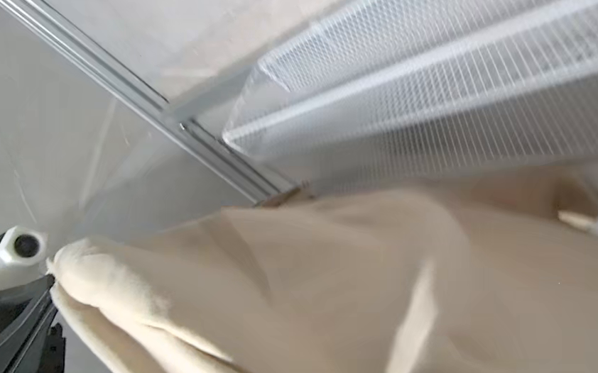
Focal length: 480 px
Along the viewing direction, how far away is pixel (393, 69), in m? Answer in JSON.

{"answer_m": 0.353}

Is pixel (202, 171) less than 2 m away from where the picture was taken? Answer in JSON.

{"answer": true}

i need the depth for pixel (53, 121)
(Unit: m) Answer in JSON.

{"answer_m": 0.791}

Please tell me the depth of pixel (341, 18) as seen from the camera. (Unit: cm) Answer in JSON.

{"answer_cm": 43.9}

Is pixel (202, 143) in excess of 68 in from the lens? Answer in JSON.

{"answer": false}

